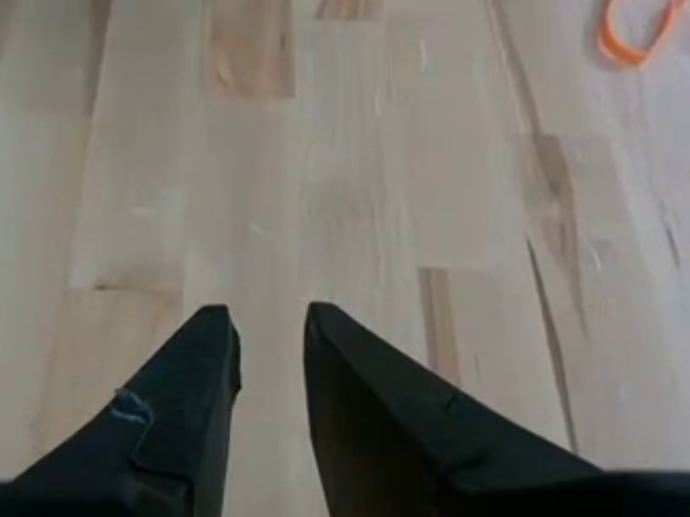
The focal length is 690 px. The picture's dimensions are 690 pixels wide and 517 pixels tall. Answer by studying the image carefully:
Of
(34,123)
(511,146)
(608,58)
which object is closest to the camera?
(34,123)

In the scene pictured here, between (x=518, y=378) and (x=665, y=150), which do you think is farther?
(x=665, y=150)

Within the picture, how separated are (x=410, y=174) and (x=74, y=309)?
0.143m

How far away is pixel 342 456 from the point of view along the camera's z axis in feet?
0.291

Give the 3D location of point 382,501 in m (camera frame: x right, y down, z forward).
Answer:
(0.004, 0.026, 0.077)

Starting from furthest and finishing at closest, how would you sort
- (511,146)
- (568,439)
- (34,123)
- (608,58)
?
1. (608,58)
2. (511,146)
3. (34,123)
4. (568,439)

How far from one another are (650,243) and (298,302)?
0.457 feet

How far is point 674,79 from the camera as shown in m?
0.332

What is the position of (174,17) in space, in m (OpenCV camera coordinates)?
(-0.080, -0.113, 0.309)

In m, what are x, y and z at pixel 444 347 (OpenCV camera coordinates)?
(0.033, 0.031, 0.255)

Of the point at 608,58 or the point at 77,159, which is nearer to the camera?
the point at 77,159

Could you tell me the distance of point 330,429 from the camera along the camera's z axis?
0.093 meters

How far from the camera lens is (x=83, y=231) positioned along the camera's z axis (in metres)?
0.252

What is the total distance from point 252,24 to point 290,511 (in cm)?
21.2

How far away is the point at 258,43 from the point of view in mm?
309

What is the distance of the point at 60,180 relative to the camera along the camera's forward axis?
260 millimetres

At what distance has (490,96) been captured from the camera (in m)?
0.313

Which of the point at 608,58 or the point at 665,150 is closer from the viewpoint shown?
the point at 665,150

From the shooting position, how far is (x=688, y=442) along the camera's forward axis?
25.4 cm

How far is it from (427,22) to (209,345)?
0.276 m

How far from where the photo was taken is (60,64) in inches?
11.29

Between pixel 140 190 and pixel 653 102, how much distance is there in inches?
8.86

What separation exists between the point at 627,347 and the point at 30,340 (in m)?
0.212
